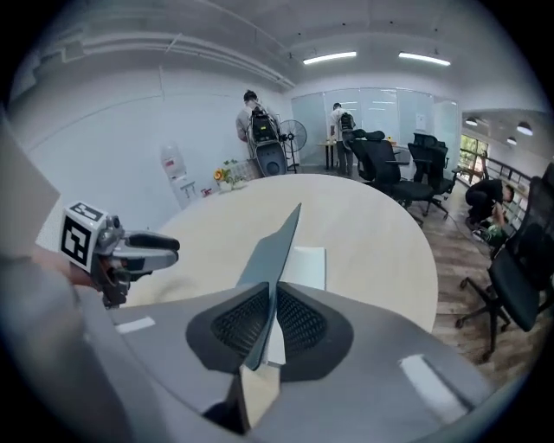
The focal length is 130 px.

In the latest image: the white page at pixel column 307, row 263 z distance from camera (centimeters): 23.8
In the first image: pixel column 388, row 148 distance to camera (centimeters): 123.0
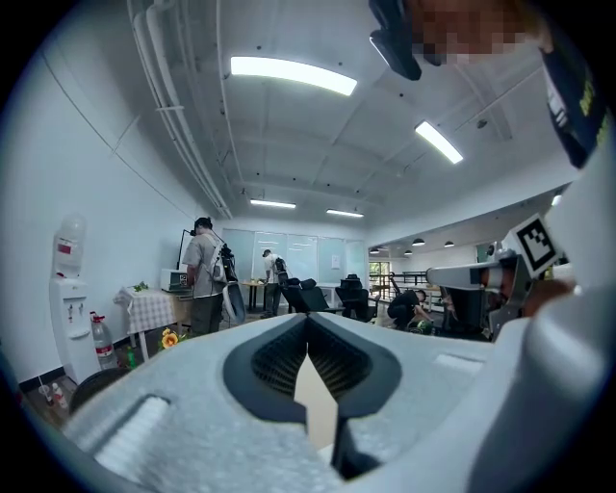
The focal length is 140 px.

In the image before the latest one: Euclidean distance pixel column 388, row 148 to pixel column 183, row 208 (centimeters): 293.9
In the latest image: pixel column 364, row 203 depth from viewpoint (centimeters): 491.6
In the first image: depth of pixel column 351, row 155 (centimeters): 271.9
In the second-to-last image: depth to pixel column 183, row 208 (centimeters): 171.3
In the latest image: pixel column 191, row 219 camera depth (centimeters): 263.0
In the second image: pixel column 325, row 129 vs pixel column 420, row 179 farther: pixel column 420, row 179
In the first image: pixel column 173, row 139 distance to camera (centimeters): 143.6
